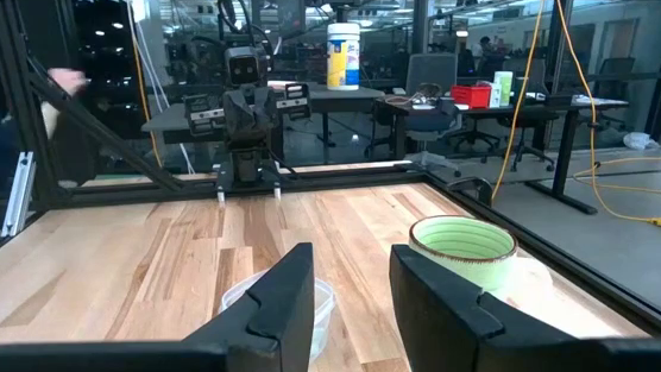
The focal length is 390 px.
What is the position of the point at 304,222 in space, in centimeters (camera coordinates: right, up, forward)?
(-4.2, -6.0, 62.1)

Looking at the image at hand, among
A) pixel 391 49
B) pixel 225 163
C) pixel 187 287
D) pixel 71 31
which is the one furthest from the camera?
pixel 391 49

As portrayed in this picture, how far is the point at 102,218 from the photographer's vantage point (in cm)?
63.2

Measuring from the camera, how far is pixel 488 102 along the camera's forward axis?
2.747 m

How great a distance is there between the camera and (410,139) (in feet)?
11.669

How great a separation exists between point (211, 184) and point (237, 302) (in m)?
0.717

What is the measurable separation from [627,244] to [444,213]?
105.59 inches

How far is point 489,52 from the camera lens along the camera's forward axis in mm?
4069

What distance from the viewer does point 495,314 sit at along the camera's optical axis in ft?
0.216

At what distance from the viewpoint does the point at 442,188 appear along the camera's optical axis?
2.511ft

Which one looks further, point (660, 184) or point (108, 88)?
point (660, 184)

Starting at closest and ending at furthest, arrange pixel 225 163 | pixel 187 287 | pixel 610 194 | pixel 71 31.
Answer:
pixel 187 287, pixel 225 163, pixel 71 31, pixel 610 194

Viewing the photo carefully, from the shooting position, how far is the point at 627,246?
2577 millimetres

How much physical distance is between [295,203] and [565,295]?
0.435 m

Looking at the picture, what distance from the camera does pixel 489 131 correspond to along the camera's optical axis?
14.111 ft

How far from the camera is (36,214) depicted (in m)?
0.642

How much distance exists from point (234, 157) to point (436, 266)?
0.685 meters

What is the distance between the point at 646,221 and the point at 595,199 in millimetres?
459

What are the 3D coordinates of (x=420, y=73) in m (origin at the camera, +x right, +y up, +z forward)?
(0.704, 0.889, 3.062)

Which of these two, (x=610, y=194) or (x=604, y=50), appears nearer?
(x=610, y=194)

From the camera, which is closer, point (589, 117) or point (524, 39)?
point (589, 117)

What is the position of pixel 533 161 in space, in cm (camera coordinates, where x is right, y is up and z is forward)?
(210.9, 25.9, 405.3)

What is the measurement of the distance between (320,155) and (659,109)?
402.9 cm
